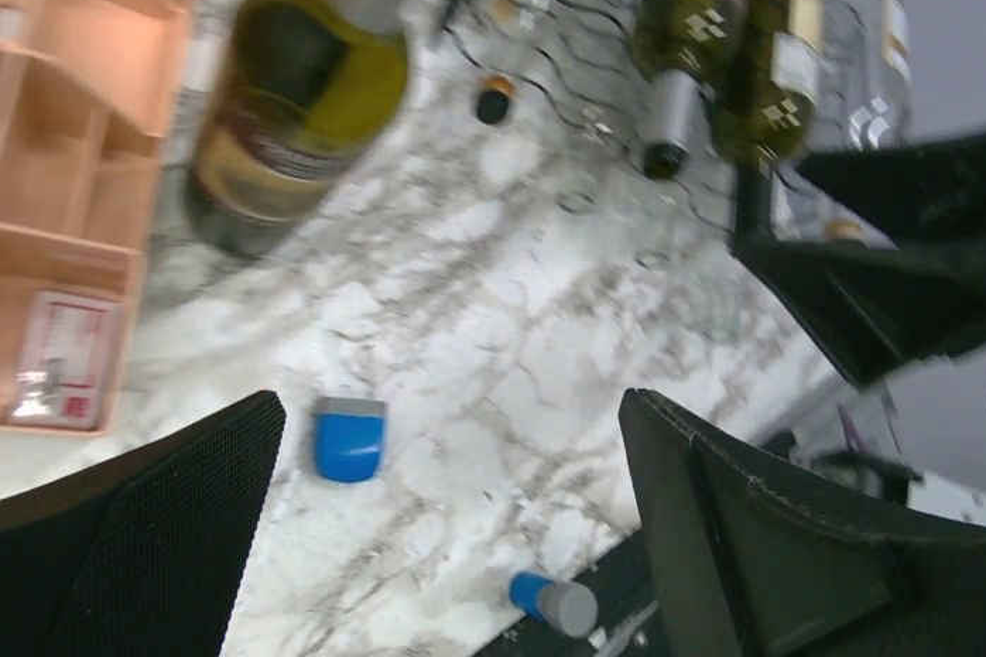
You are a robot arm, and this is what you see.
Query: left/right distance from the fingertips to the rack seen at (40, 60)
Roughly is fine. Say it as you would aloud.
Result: Left: seven inches.
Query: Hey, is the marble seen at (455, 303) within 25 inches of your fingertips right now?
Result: Yes.
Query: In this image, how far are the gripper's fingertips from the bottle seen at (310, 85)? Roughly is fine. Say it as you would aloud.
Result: Five inches.
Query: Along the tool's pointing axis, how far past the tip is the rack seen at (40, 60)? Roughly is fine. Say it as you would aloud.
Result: Seven inches.
